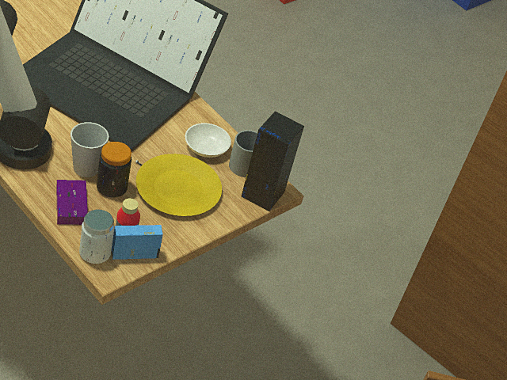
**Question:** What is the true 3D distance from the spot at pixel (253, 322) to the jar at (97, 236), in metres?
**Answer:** Approx. 1.0 meters

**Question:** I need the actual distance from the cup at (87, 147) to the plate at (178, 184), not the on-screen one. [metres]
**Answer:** Approx. 0.2 meters

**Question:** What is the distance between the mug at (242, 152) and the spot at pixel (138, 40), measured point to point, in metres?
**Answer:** Approx. 0.4 meters

